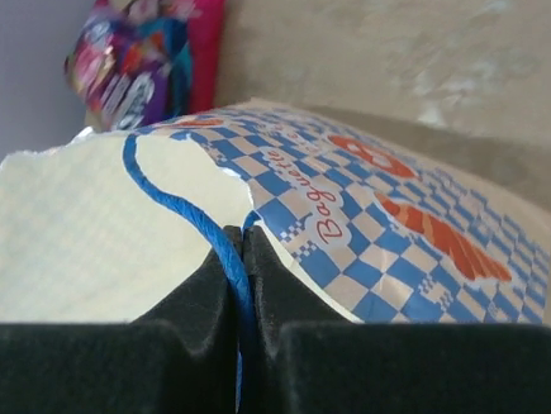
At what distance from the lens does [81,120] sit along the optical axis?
2.559 ft

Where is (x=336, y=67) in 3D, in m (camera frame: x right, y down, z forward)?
(0.060, -0.138, 0.491)

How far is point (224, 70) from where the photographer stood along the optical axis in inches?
22.78

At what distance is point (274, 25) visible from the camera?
1.758ft

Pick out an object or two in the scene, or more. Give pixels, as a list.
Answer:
- thin blue cord handle (167,199)

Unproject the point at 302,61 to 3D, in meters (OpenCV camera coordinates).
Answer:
(0.027, -0.152, 0.514)

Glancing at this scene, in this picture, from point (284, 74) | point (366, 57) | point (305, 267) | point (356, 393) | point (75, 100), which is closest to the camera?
point (356, 393)

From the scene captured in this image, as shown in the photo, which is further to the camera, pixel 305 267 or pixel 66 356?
pixel 305 267

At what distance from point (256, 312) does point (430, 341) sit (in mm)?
56

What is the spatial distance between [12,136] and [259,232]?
2.279 feet

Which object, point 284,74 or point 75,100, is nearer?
point 284,74

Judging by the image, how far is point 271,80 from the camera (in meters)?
0.54

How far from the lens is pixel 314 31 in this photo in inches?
19.89

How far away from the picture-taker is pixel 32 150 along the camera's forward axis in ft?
2.41

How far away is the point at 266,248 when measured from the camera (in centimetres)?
12.3

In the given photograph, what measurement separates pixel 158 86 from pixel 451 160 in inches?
11.43

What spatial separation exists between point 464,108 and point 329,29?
15.9 centimetres

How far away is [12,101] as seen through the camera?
0.69 meters
